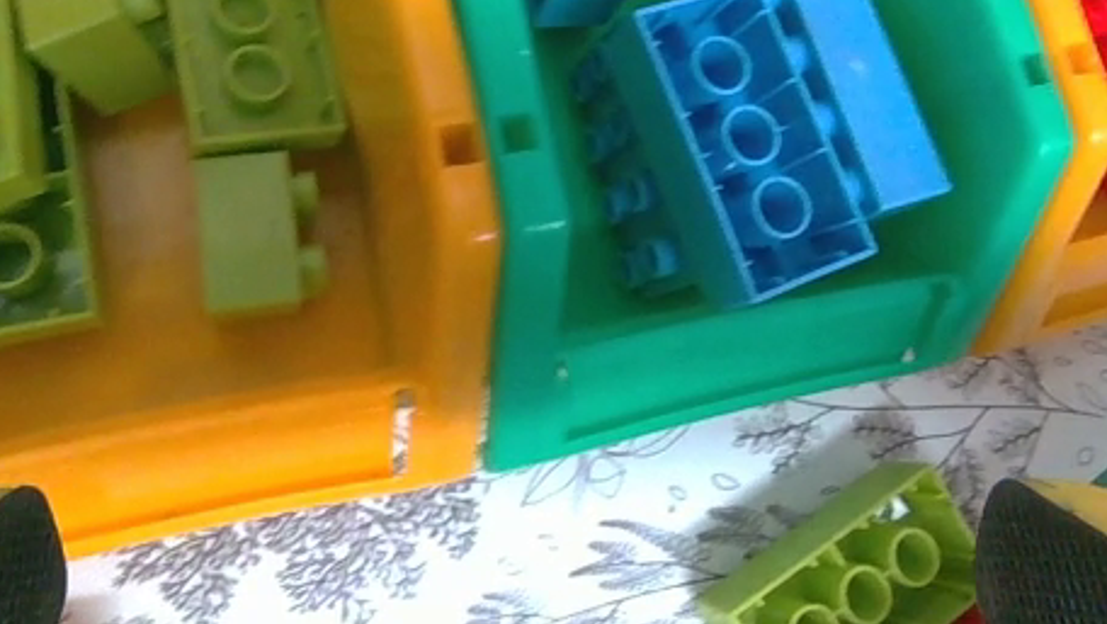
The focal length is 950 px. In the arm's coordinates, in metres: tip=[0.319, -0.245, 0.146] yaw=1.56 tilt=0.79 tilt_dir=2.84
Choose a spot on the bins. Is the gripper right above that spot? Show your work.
Bins: pixel (758, 360)
Going straight down, the gripper lands at: (378, 504)
Offset right in the image ≈ 0.081 m
Offset up in the image ≈ 0.028 m
Image right, in the arm's axes = (cos(yaw), sin(yaw)) = (cos(1.56), sin(1.56)) = (0.011, 1.000)
Image up, in the arm's axes = (-sin(yaw), cos(yaw)) = (-1.000, 0.011)
Move = offset right * image right + offset up * image up = 0.081 * (0.011, 1.000) + 0.028 * (-1.000, 0.011) = (-0.027, 0.081) m
Goal = tip + move = (0.319, -0.245) + (-0.027, 0.081) = (0.292, -0.164) m
Length of the move = sqrt((-0.027)^2 + 0.081^2) = 0.085 m
Lined up (within 0.02 m)? 0.085 >= 0.02, so no
